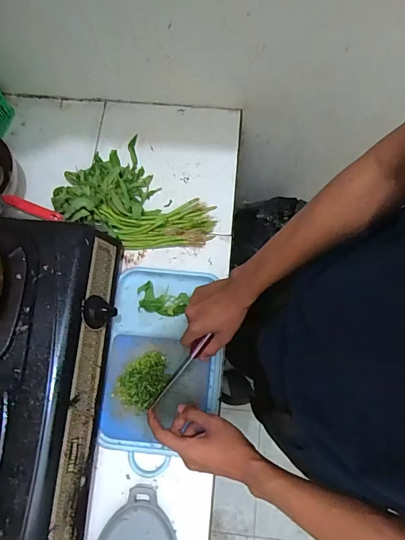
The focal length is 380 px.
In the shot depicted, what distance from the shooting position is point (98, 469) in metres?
0.617

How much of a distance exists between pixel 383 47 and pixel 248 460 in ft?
2.307

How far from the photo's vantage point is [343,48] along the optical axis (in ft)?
2.200

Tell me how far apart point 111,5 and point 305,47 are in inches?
13.43

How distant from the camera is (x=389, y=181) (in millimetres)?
390

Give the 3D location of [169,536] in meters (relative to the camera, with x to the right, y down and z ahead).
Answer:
(-0.049, 0.397, 0.571)

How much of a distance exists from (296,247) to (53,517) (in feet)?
1.586

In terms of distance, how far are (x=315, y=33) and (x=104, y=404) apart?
704mm

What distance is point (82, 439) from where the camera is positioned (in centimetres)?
56.6

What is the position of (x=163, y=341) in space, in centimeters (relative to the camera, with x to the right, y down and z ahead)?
(-6.6, 12.1, 65.2)

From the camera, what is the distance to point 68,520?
530mm

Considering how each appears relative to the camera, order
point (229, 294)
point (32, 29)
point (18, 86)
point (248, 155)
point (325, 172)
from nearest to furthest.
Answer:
point (229, 294), point (32, 29), point (18, 86), point (248, 155), point (325, 172)

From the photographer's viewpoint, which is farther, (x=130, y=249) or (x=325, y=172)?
(x=325, y=172)

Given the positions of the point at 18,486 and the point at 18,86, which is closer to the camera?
the point at 18,486

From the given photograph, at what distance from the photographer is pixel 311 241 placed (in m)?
0.464

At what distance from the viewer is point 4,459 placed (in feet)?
1.691

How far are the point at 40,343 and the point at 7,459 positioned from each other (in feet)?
0.511

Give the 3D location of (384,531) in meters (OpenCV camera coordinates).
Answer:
(0.173, 0.248, 0.363)

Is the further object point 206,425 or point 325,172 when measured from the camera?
point 325,172

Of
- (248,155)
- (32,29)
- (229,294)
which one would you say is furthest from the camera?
(248,155)

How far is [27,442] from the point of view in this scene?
522 mm

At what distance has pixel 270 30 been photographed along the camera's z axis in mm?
640

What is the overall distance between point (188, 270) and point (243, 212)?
1.351ft
